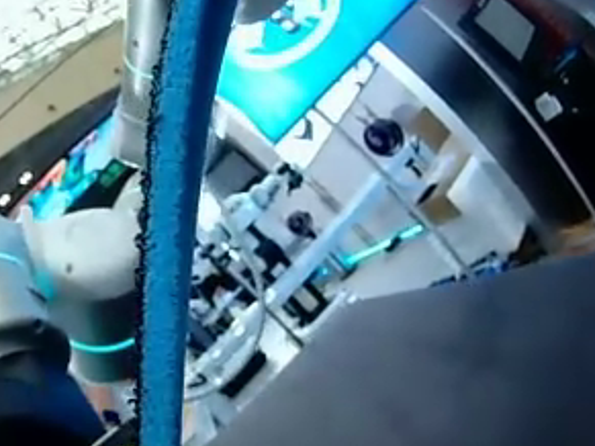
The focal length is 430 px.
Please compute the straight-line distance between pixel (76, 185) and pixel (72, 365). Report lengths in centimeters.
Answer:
611.8
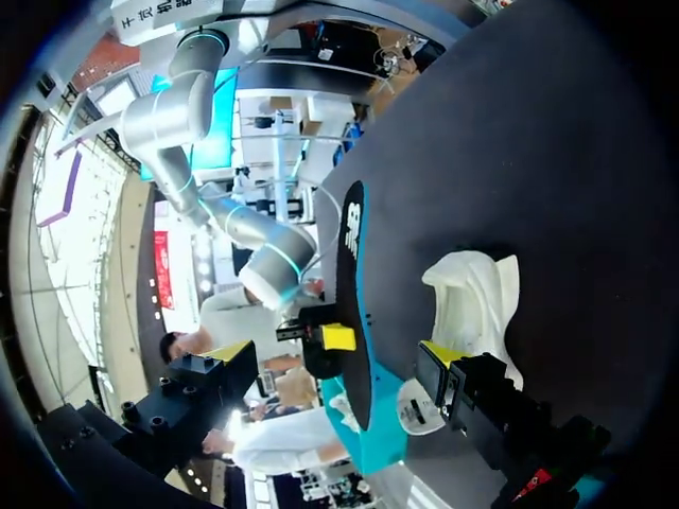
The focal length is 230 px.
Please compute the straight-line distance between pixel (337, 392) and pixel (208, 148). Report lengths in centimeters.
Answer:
147.1
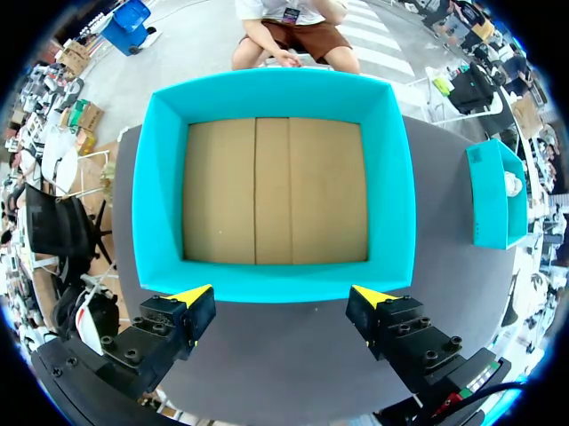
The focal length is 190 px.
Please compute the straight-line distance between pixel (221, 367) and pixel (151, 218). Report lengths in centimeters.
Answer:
38.7
